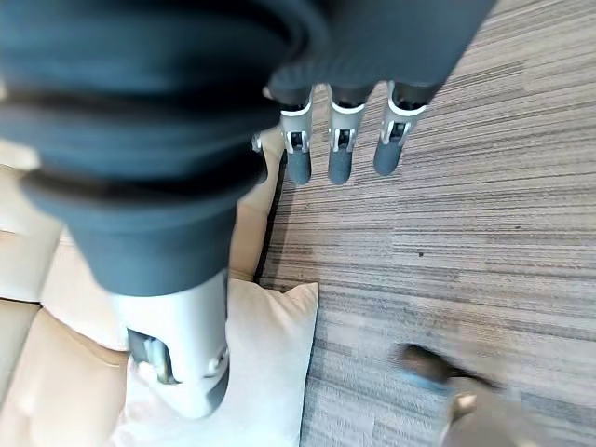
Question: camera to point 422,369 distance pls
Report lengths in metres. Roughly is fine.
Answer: ~0.57 metres.

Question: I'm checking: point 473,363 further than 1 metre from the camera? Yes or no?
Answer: No.

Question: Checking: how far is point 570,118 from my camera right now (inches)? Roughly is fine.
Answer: ~21 inches.

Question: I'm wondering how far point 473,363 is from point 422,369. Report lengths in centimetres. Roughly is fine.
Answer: ~9 centimetres.

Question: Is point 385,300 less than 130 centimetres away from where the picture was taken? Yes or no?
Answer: Yes.

